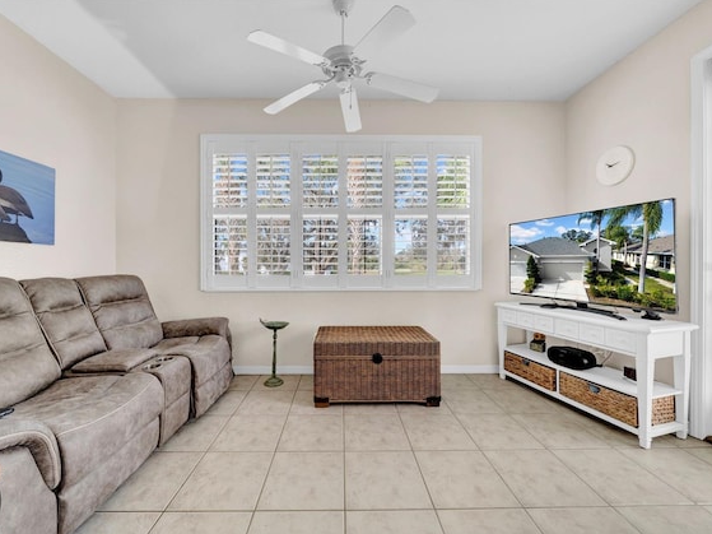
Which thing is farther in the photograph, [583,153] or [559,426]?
[583,153]

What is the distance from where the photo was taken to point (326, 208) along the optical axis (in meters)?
3.38

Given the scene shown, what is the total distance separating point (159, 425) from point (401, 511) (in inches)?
58.2

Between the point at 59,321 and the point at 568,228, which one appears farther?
the point at 568,228

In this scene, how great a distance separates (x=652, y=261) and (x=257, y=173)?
3311 millimetres

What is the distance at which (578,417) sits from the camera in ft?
8.46

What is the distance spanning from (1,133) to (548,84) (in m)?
4.45

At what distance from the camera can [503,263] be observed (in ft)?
11.7

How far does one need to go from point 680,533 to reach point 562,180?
304 cm

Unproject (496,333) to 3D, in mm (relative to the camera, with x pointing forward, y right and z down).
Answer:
(3545, 1463, 696)

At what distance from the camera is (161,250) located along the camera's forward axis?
3.33m

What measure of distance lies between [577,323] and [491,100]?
2.37 meters

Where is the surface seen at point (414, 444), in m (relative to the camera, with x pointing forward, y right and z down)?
(2.18, 0.38, 1.16)

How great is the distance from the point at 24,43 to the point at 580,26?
402 cm

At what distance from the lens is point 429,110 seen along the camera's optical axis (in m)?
3.49

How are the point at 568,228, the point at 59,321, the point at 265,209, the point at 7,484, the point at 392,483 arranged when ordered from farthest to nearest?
the point at 265,209 → the point at 568,228 → the point at 59,321 → the point at 392,483 → the point at 7,484

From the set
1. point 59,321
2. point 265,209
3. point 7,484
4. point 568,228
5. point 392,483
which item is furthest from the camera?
point 265,209

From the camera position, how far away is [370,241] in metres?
3.44

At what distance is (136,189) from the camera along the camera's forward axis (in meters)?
3.30

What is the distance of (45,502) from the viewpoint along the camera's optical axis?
1.23 meters

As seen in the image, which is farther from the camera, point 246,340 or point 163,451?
point 246,340

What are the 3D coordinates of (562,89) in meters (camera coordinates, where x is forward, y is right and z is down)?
(3.34, 2.02, -1.74)

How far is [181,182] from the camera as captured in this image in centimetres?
333
